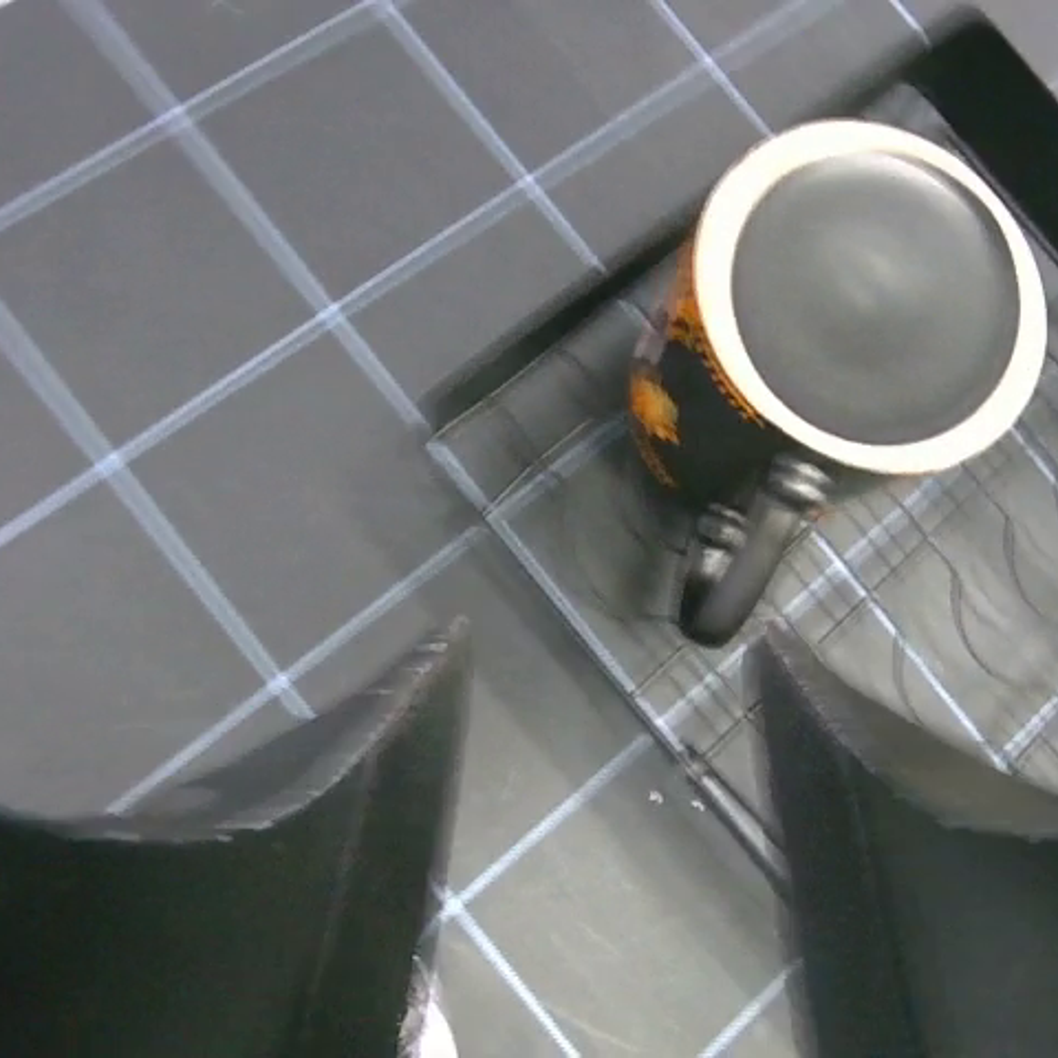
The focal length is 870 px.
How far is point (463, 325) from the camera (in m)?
0.36
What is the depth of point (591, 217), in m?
0.38
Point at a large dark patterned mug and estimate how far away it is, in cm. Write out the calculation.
Location: (847, 336)
Edges: (699, 225), (885, 474)
Size in the image = sqrt((885 - 699)**2 + (474 - 225)**2) = 311 px
Real size ~ 8.5 cm
Depth = focal length * real size / size in the image = 870 * 8.5 / 311 = 23.8 cm
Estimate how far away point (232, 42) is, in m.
0.37
